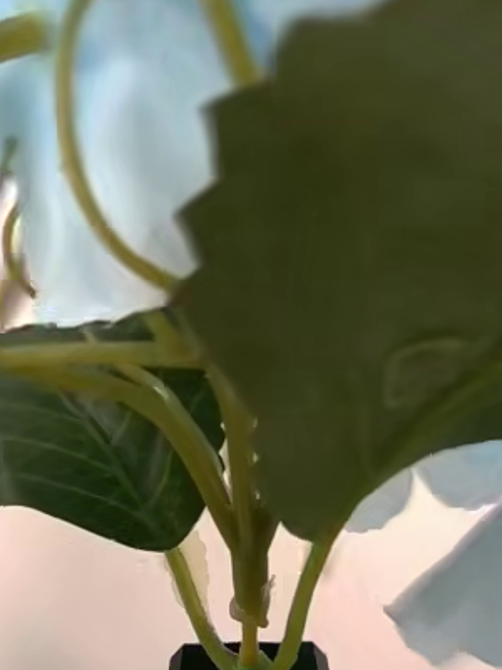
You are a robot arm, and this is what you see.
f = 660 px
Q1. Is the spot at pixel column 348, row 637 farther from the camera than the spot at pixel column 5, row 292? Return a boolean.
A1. false

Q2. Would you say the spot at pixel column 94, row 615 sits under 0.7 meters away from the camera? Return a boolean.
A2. true

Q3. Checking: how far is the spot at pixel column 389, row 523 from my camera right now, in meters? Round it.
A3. 0.34

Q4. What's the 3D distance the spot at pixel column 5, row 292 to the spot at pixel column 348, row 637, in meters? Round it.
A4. 0.48

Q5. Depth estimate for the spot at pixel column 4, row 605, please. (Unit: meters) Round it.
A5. 0.48

